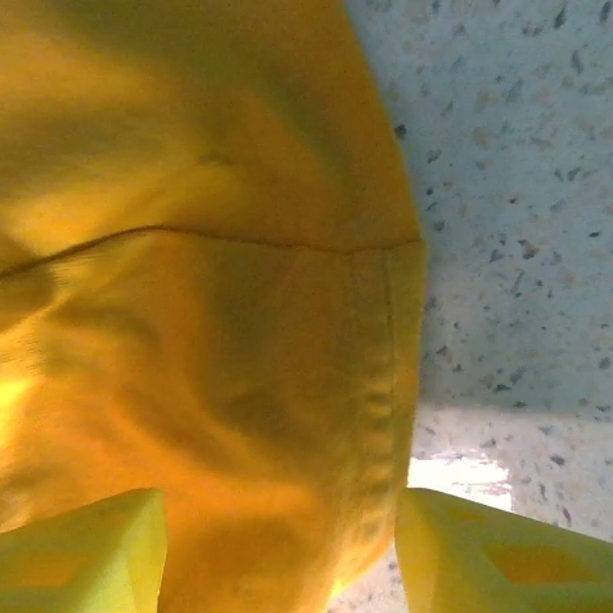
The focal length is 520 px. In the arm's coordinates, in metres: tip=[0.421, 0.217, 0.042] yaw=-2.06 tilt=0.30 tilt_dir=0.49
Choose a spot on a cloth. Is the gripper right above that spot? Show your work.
Cloth: pixel (140, 256)
Where the gripper would land: (297, 468)
Error right in the image ≈ -0.033 m
Error up in the image ≈ 0.043 m
Image right, in the arm's axes = (cos(yaw), sin(yaw)) = (cos(-2.06), sin(-2.06)) = (-0.470, -0.883)
Image up, in the arm's axes = (-sin(yaw), cos(yaw)) = (0.883, -0.470)
Move = error right × image right + error up × image up = -0.033 × (-0.470, -0.883) + 0.043 × (0.883, -0.470) = (0.053, 0.009) m
Goal = tip + move = (0.421, 0.217) + (0.053, 0.009) = (0.474, 0.226) m
Length of the move = √(0.053² + 0.009²) = 0.054 m
Lined up (within 0.02 m)? 0.054 ≥ 0.02, so no
